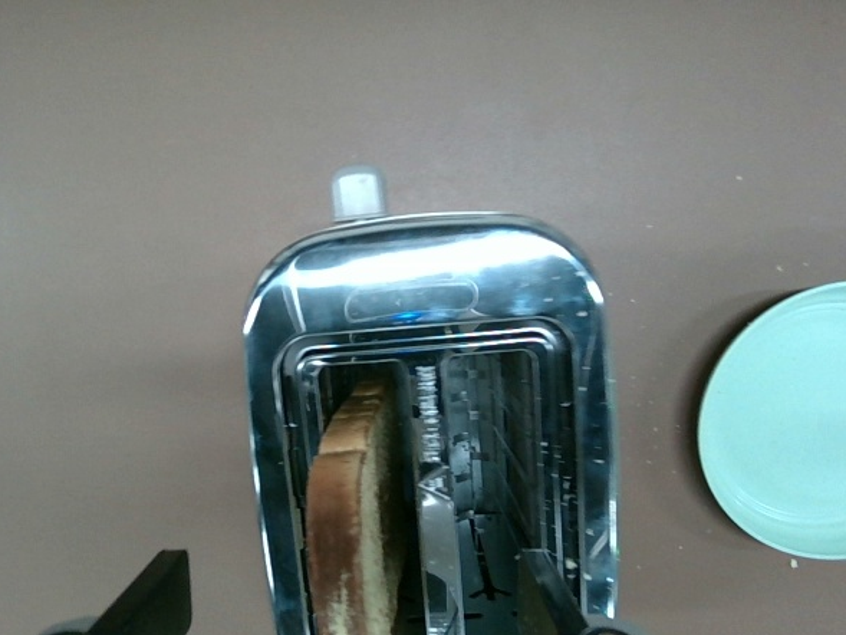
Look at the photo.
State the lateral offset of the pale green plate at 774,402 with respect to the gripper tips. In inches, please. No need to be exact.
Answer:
11 in to the right, more or less.
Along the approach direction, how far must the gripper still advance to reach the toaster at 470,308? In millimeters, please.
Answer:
60 mm ahead.
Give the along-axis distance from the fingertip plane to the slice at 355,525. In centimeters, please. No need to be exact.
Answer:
3 cm in the pointing direction.
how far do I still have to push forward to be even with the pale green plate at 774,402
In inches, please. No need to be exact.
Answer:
Around 9 in forward.
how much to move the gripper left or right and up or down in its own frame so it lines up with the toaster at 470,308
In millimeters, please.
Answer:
It's 41 mm to the right and 74 mm up.
